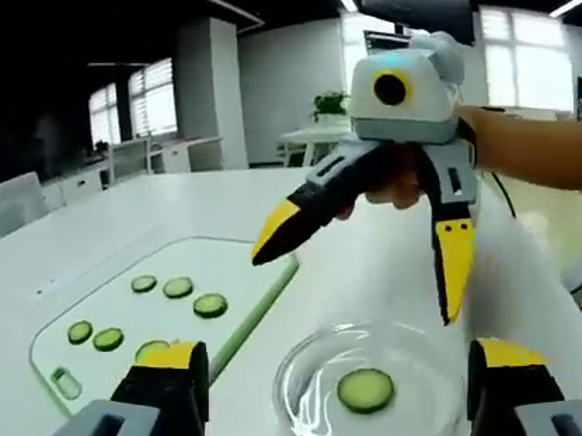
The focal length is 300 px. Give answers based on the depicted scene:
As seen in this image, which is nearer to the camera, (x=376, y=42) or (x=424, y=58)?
(x=424, y=58)

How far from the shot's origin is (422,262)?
282mm

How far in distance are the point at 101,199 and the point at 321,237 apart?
0.79 m

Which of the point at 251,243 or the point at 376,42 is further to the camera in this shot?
the point at 376,42

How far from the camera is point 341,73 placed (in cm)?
430.3

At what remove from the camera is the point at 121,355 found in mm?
192

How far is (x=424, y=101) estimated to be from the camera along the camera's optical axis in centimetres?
17.4

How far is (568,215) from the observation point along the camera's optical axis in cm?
175.3

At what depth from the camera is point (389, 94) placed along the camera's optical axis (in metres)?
0.18

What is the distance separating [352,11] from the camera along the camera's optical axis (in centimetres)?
382.1

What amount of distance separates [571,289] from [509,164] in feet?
0.85

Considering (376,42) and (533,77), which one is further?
(533,77)

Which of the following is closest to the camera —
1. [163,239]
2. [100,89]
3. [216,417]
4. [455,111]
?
[216,417]

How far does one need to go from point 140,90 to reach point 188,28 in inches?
66.38

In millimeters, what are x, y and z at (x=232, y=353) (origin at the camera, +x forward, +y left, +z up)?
(201, 46, -100)

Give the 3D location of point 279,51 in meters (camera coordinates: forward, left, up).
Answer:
(4.559, 0.278, 2.858)

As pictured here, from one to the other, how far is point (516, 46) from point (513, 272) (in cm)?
512.7

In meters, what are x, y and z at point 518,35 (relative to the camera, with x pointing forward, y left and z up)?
(2.979, -3.490, 2.895)

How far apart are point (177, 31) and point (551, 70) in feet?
20.13

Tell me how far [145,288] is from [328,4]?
515.4cm

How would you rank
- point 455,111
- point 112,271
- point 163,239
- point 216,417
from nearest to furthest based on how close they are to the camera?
point 216,417 < point 455,111 < point 112,271 < point 163,239

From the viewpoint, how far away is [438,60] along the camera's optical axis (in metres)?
0.17

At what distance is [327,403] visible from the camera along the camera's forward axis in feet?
0.50
